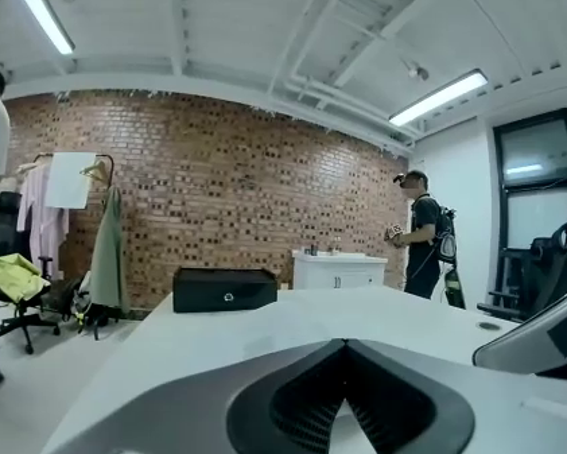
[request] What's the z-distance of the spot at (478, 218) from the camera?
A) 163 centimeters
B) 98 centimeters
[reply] A)
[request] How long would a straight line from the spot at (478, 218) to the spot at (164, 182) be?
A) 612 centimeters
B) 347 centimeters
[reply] B)
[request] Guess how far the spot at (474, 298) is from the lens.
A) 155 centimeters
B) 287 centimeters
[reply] A)
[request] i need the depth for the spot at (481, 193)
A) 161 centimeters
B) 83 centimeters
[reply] A)
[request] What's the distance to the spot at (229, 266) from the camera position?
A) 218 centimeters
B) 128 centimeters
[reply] A)
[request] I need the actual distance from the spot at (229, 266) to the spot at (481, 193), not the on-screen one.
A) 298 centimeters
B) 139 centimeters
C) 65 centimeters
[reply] A)
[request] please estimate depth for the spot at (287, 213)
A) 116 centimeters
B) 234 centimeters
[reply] B)
